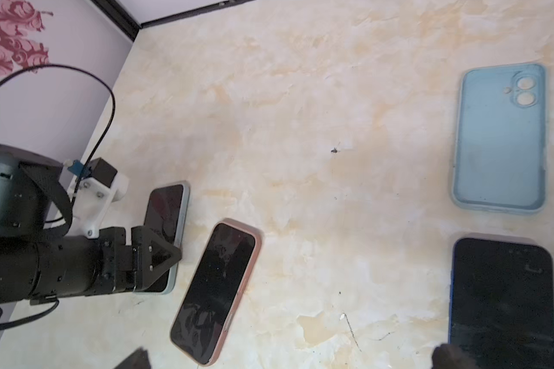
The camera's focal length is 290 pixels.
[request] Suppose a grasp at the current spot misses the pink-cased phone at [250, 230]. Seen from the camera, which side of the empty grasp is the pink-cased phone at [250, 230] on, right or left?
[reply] Left.
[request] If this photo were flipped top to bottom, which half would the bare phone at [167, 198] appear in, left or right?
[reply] Left.
